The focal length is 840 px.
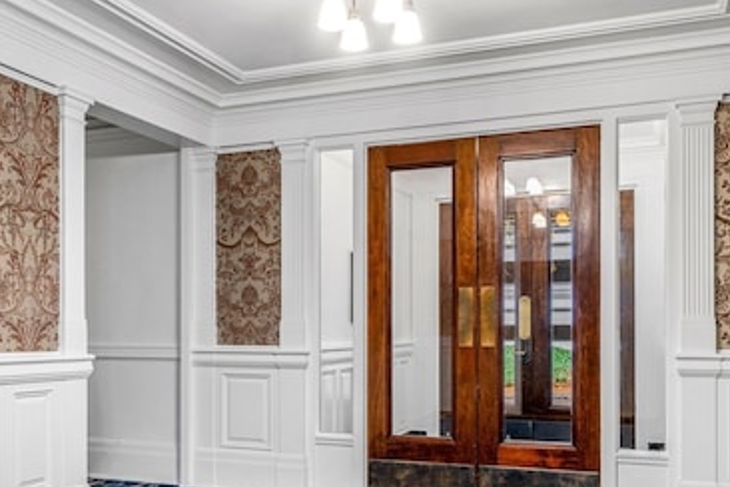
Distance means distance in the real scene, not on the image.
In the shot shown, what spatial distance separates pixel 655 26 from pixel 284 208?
2.56 metres

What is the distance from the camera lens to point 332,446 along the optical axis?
565cm

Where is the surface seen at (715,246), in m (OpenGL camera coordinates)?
(1.98, -0.03, -4.91)

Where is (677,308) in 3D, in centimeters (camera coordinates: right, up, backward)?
(180, -38, -496)

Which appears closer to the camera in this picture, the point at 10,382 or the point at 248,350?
the point at 10,382

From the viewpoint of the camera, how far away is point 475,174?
5.48 meters

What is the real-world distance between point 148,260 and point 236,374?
3.65ft

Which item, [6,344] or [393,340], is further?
[393,340]

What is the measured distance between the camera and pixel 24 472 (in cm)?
414

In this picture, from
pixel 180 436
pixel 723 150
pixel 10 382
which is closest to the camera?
pixel 10 382

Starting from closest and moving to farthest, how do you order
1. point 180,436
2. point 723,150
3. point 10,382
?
point 10,382
point 723,150
point 180,436

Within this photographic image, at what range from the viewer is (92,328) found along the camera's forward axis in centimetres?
631

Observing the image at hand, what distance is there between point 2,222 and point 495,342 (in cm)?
296

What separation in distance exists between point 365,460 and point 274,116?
245cm

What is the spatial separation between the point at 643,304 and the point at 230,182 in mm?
2926

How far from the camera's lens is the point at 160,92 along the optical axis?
5.38 metres

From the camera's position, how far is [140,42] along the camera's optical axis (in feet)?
15.9

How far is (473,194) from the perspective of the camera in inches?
215

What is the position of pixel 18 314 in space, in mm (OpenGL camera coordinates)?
(-1762, -358, -4176)

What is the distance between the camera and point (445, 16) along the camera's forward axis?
15.3 feet

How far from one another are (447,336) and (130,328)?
95.6 inches

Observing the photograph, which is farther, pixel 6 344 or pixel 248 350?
pixel 248 350

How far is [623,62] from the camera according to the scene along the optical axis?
5180 millimetres
